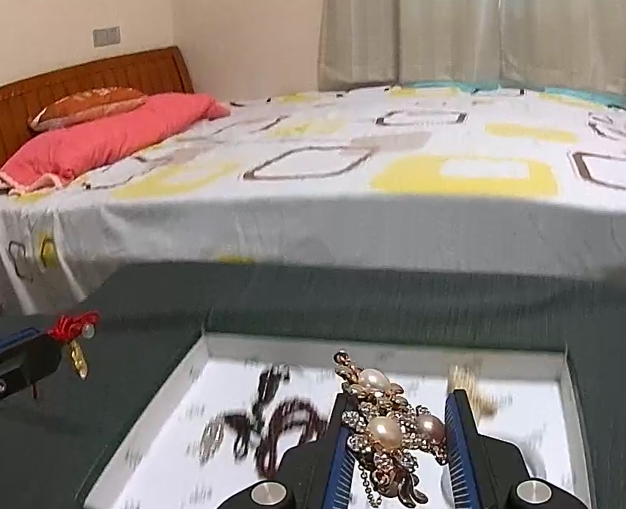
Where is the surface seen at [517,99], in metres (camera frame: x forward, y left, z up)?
(1.430, -0.705, 0.577)

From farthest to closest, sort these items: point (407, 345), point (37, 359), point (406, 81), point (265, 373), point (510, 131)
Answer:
1. point (406, 81)
2. point (510, 131)
3. point (265, 373)
4. point (407, 345)
5. point (37, 359)

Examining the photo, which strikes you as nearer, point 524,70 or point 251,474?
point 251,474

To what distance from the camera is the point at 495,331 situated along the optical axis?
1.365 feet

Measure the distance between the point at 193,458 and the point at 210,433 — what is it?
2.8 cm

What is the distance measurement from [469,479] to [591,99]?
74.10 inches

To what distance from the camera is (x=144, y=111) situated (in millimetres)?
1532

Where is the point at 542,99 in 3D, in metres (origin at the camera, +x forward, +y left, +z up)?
(1.417, -0.805, 0.589)

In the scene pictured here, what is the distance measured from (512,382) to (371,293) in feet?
0.713

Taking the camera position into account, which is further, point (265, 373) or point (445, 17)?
point (445, 17)

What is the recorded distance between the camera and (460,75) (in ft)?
5.564

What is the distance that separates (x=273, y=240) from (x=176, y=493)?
0.416m

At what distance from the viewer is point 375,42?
5.933 ft

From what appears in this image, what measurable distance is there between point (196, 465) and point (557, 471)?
0.264 m

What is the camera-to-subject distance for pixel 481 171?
61.6 cm

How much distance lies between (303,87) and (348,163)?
4.841ft

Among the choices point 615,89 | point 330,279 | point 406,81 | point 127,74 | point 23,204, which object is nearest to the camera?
point 330,279

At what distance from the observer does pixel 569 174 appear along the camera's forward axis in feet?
1.889

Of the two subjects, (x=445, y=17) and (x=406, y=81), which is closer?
(x=445, y=17)

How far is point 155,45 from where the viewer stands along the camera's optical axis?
213.4 centimetres

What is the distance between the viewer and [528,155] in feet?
2.265

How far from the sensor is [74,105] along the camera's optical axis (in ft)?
4.470

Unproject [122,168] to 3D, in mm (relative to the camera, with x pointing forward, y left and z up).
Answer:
(1135, 526, 238)
